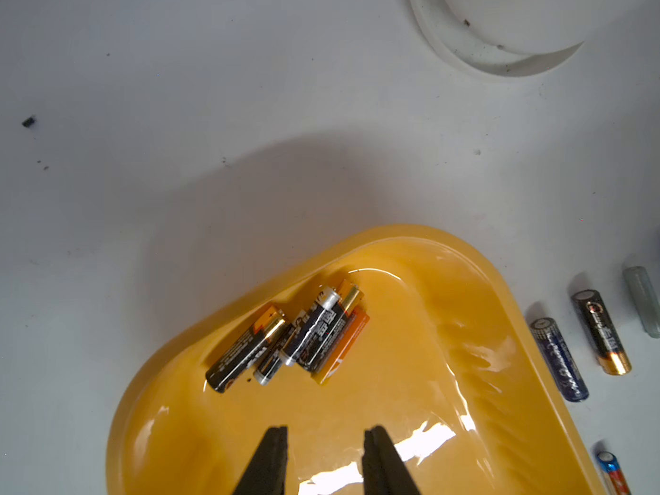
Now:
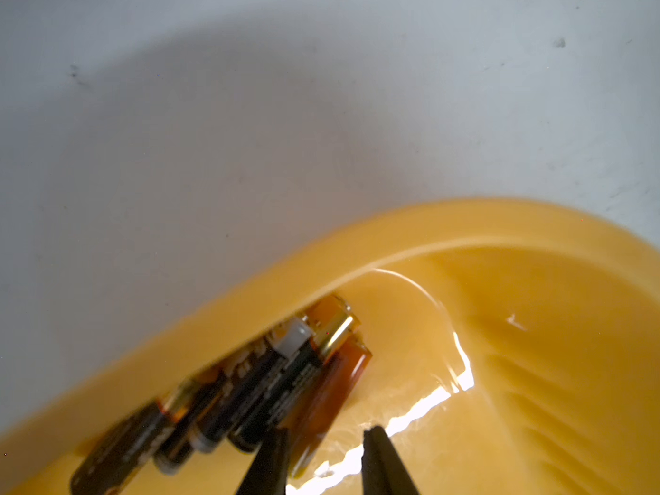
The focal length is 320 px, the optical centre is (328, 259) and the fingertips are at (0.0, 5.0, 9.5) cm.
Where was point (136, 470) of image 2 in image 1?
[245, 371]
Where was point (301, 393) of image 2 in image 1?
[336, 336]
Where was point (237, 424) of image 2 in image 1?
[303, 352]
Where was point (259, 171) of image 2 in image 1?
[313, 213]
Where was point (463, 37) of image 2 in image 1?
[423, 147]
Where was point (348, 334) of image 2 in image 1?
[358, 301]
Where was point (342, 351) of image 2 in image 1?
[355, 311]
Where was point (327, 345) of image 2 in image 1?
[347, 306]
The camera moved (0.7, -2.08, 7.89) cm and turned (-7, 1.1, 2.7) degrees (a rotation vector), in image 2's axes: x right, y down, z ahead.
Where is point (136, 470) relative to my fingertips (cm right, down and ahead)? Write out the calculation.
In image 1: (245, 371)
Lens distortion: small
With the camera's turn undone = (245, 371) rotated by (7, -1.1, -2.7) degrees = (246, 333)
Shift in y = 333 - 470 = -137 px
Pixels from centre = 333 - 259 = 74 px
Depth = (focal length * move down - pixels from centre * move ahead) / shift = (320 * (-2.08) - 74 * 7.89) / (-137) = (-665.6 - 583.86) / (-137) = -1249.46 / (-137) = 9.1 cm
Right of the camera ≈ -5.5 cm
Down from the camera ≈ 5.7 cm
Offset = (right, down, depth) - fingertips = (-5.5, 5.7, 9.1) - (0.0, 5.0, 9.5) = (-5.5, 0.7, -0.4) cm
Between the fingers? no
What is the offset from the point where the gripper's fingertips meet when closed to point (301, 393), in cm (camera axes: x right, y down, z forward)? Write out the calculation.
In image 1: (336, 336)
Lens distortion: small
With the camera's turn undone = (336, 336) rotated by (7, -1.1, -2.7) degrees = (332, 295)
Shift in y = 295 - 393 = -98 px
Pixels from centre = 295 - 259 = 36 px
Depth = (focal length * move down - pixels from centre * move ahead) / shift = (320 * (-2.08) - 36 * 7.89) / (-98) = (-665.6 - 284.04) / (-98) = -949.64 / (-98) = 9.7 cm
Right of the camera ≈ -0.8 cm
Down from the camera ≈ 3.8 cm
Offset = (right, down, depth) - fingertips = (-0.8, 3.8, 9.7) - (0.0, 5.0, 9.5) = (-0.8, -1.2, 0.2) cm
Between the fingers? maybe
